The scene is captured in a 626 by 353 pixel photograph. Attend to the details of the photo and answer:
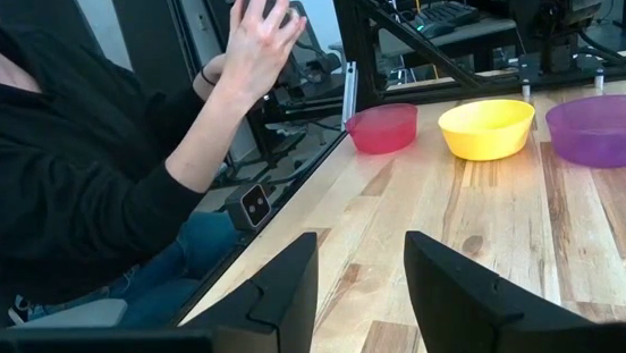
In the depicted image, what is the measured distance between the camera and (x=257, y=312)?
0.199 ft

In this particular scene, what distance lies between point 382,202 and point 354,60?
434 millimetres

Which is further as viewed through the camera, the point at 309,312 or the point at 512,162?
the point at 512,162

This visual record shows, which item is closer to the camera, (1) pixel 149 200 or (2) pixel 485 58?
(1) pixel 149 200

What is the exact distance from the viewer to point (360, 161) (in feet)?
1.892

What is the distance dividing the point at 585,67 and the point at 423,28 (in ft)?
1.823

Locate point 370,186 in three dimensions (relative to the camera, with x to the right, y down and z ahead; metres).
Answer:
(0.078, 0.014, 0.494)

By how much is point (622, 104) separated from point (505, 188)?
19.3 centimetres

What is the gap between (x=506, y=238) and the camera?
0.332m

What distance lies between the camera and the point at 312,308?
3.59 inches

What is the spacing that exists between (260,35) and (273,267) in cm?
37.9

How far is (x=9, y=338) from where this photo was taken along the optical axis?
3.5cm

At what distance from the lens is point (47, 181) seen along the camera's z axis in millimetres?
437

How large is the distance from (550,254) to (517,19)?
3.085 feet

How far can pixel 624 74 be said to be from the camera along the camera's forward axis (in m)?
0.586

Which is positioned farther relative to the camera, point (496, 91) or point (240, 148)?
point (240, 148)

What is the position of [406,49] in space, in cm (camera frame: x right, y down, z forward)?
(21.3, -28.7, 82.8)

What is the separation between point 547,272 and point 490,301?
276 mm

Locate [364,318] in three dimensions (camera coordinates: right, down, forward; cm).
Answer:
(4.3, 11.6, 29.6)

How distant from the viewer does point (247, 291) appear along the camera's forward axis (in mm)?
69

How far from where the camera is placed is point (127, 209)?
43.8 cm

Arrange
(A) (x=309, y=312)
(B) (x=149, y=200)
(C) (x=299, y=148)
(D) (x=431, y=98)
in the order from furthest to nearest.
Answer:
(C) (x=299, y=148) > (D) (x=431, y=98) > (B) (x=149, y=200) > (A) (x=309, y=312)

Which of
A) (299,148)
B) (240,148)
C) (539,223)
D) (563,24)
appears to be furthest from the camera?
(240,148)
